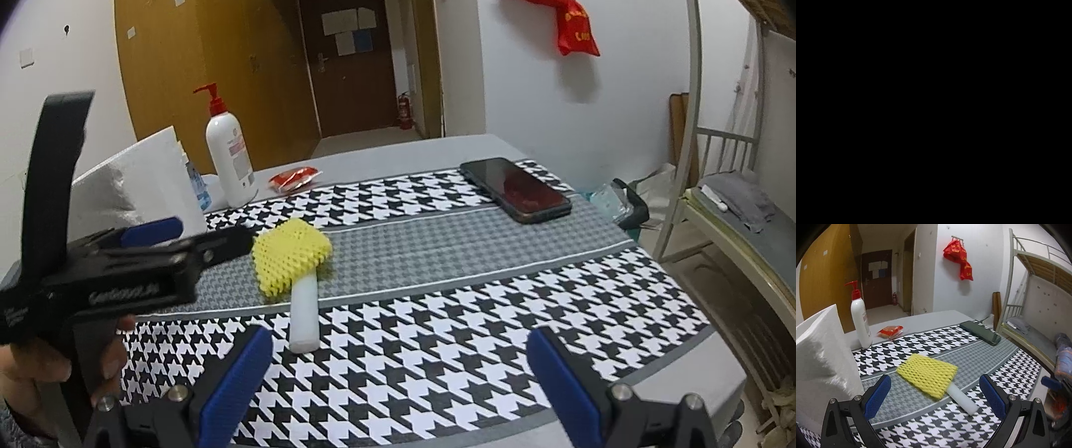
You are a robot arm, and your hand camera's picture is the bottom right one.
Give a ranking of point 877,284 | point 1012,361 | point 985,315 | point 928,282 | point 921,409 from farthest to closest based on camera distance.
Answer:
1. point 877,284
2. point 985,315
3. point 928,282
4. point 1012,361
5. point 921,409

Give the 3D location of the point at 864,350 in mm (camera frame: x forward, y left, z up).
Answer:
(268, 211, -19)

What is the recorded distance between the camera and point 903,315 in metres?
2.517

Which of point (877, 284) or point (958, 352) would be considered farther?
point (877, 284)

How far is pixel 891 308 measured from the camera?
300.6cm

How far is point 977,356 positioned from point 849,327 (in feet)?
6.119

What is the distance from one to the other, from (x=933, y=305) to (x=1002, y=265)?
1.865 metres

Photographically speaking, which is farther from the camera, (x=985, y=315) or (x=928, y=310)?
(x=985, y=315)

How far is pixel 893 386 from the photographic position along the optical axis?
189 mm

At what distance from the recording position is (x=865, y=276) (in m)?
2.352

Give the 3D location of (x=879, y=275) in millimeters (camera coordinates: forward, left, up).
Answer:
(2606, 1817, 2234)

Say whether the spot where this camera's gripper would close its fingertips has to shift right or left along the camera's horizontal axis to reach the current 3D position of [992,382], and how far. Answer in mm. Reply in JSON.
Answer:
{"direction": "right", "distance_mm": 56}

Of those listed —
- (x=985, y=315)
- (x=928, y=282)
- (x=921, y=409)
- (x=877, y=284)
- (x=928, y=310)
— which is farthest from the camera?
(x=877, y=284)

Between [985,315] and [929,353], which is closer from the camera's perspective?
[929,353]

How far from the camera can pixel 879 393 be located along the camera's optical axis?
81 mm

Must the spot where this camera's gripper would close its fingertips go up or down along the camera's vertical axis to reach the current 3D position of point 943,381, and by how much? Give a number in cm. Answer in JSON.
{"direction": "down", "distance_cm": 3.3}

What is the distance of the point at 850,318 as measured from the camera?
138.9cm

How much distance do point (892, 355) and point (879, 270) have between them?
3.711 metres

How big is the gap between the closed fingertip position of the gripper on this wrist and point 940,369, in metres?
0.076

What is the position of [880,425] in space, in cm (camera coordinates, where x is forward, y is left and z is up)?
(11.8, 9.0, -13.4)

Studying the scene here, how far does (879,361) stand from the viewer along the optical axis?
239 mm

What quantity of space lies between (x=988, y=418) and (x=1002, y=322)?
138.7 centimetres

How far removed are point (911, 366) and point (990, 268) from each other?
2129mm

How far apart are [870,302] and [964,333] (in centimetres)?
372.3

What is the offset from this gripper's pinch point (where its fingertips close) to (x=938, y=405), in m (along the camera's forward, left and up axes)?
(0.033, -0.006, -0.073)

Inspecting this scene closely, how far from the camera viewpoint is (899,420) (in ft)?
0.438

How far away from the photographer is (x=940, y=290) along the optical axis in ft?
4.076
